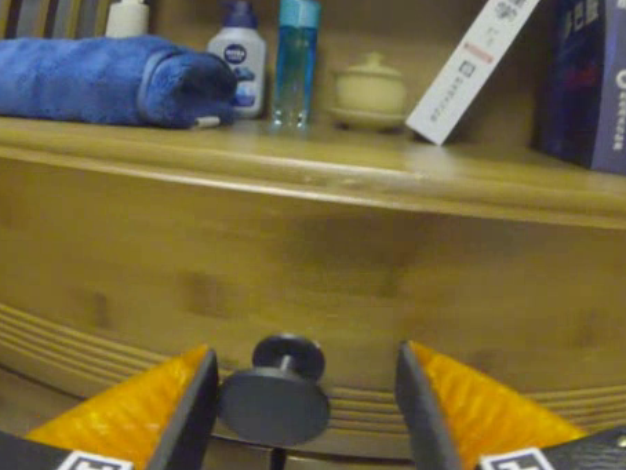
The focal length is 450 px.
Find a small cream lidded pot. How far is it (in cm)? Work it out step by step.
Location: (370, 91)
Endpoints: (334, 91), (406, 91)
Size in the image = 406 - 334 = 72 px
Real size ≈ 6.5 cm
Depth = focal length × real size / size in the image = 450 × 6.5 / 72 = 40.6 cm
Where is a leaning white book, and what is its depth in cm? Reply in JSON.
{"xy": [494, 29], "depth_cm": 30.7}
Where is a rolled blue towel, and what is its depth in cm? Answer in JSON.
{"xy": [97, 80], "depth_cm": 23.0}
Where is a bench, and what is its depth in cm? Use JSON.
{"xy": [388, 167], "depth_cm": 17.4}
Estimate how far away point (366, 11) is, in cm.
48.8
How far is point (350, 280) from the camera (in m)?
0.160
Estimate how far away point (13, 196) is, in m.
0.171
